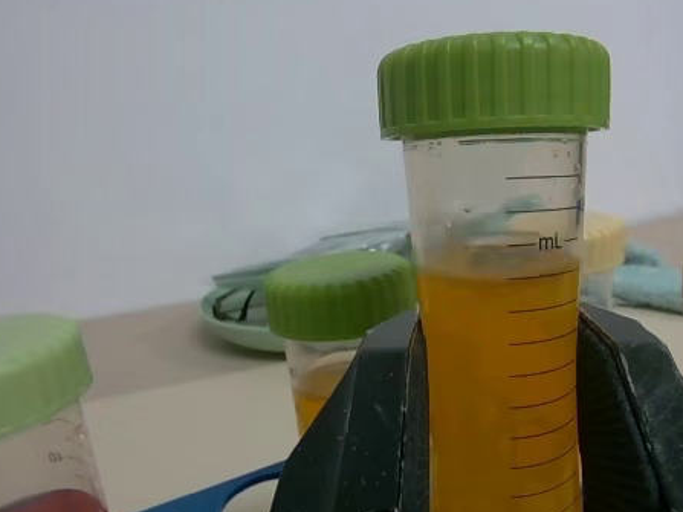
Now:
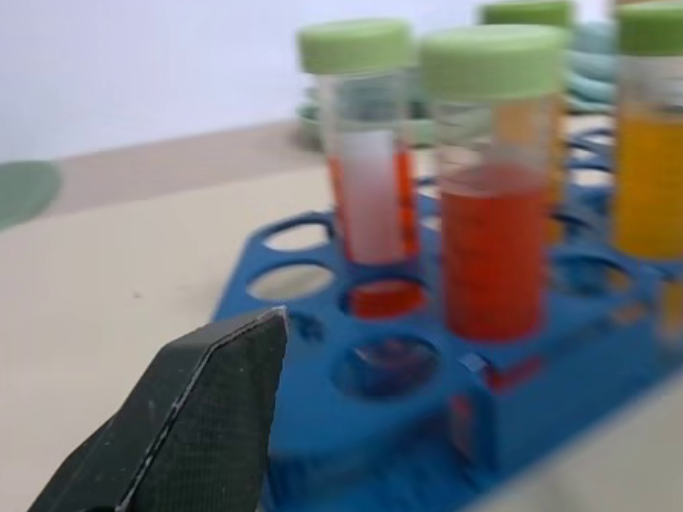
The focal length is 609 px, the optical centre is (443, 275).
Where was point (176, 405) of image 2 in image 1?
on the gripper
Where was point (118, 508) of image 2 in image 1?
on the gripper
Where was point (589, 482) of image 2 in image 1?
out of view
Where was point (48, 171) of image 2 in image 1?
out of view
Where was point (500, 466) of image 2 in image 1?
out of view
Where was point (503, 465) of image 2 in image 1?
out of view
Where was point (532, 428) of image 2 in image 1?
out of view
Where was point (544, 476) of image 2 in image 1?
out of view
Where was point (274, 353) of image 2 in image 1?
on the gripper
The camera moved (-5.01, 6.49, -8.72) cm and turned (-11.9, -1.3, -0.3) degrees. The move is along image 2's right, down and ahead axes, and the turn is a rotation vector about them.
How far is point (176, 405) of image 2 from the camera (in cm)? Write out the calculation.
Same point in image 1: it moves with the camera, so can't triangulate
Estimated depth ≈ 6.5 cm
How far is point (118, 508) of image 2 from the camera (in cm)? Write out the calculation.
Same point in image 1: it moves with the camera, so can't triangulate
Estimated depth ≈ 5.5 cm
